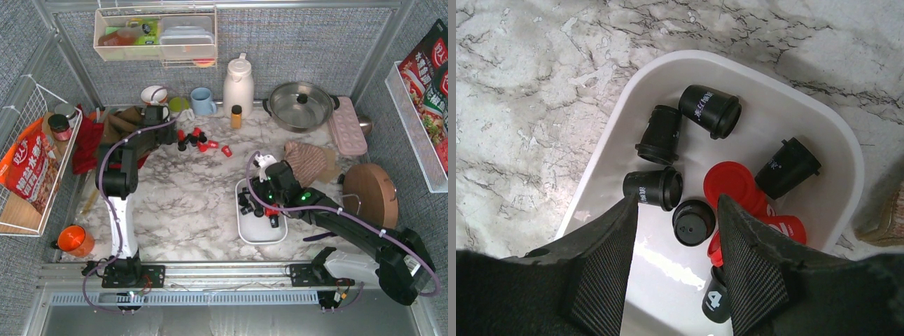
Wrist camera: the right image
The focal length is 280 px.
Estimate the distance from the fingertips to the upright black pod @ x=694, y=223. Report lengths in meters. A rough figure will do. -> 0.06 m
